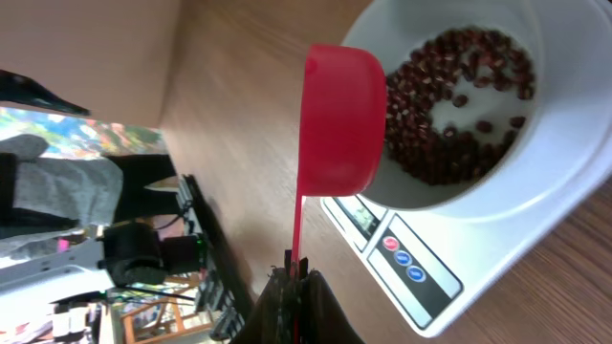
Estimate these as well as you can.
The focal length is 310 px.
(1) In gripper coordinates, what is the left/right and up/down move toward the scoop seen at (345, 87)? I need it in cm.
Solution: 1.3 cm right / 5.5 cm up.
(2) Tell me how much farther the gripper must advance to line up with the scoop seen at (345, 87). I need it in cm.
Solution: 2.9 cm.
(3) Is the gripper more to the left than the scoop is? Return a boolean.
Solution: True
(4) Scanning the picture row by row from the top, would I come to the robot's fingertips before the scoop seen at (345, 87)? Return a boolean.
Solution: False.
